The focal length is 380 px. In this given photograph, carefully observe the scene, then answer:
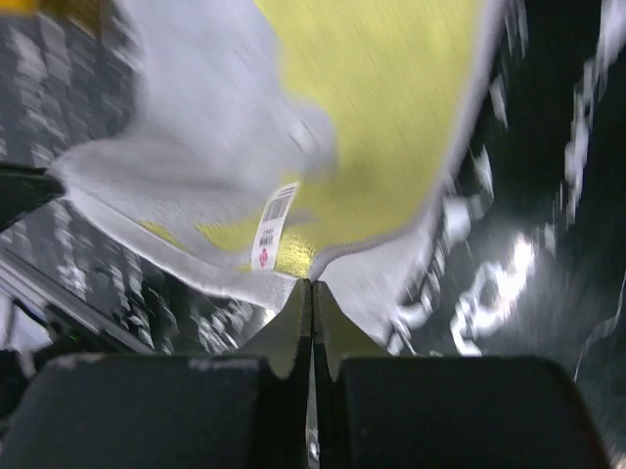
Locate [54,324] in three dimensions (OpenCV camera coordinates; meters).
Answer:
(-0.388, 0.128, 0.560)

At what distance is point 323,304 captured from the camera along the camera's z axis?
0.114 meters

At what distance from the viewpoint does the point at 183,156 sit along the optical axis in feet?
0.974

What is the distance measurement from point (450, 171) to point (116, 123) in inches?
12.04

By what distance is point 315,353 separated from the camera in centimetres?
8.4

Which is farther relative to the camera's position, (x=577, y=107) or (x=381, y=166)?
(x=381, y=166)

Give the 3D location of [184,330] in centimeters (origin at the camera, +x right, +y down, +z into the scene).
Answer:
(-13.9, 9.6, 40.0)

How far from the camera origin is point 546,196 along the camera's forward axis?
0.624ft

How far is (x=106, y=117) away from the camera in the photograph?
36.1 cm

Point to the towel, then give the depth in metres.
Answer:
(371,117), 0.223 metres

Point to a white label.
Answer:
[269, 228]

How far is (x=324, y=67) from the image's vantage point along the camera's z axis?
0.750 feet

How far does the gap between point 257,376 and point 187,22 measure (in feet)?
1.003

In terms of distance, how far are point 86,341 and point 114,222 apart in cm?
36.5

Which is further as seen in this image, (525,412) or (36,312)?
(36,312)

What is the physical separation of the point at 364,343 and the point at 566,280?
163mm

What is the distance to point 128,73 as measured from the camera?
1.068 ft

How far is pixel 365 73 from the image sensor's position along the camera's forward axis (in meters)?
0.217

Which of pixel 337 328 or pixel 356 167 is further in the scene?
pixel 356 167
